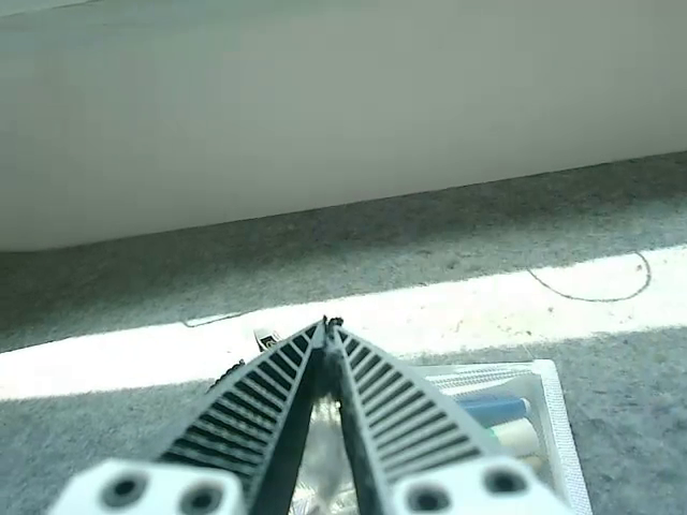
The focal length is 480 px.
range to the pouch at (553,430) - 27.1 cm
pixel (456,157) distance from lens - 52.4 cm
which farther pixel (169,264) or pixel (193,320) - pixel (169,264)
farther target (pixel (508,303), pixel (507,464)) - pixel (508,303)
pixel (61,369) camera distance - 39.9 cm
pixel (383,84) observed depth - 47.2 cm
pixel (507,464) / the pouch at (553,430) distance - 22.3 cm
